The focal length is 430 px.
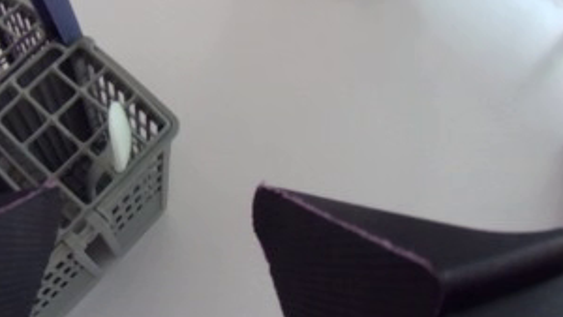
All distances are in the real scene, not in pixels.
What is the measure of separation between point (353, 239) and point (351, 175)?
25.0 cm

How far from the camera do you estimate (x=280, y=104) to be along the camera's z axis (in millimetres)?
324

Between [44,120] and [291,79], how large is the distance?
21.4cm

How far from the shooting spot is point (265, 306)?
0.27m

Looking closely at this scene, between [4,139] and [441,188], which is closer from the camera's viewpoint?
[4,139]

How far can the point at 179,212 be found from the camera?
274 mm

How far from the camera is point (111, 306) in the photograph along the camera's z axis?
0.785 feet

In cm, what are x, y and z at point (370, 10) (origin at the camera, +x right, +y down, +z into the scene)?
(9.2, -13.7, 39.0)

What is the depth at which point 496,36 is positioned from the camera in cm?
42.6

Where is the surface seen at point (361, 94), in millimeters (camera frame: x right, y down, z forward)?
(67, -50, 346)

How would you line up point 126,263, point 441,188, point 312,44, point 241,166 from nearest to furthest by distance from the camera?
1. point 126,263
2. point 241,166
3. point 441,188
4. point 312,44

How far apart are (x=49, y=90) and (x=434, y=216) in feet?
0.93

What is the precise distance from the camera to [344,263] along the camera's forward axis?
0.07 metres

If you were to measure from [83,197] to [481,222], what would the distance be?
305 millimetres

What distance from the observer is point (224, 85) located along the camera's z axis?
0.32m

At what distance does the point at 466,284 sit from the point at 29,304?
8.3 centimetres

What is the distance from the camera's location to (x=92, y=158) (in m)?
0.15

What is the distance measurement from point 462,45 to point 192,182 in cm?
30.5

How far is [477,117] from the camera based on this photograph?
369 mm

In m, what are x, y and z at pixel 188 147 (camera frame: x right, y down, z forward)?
(-0.065, -0.008, 0.293)

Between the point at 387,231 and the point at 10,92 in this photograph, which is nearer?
the point at 387,231

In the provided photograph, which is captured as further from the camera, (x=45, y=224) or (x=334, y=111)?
(x=334, y=111)

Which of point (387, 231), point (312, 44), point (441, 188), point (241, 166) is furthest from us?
point (312, 44)
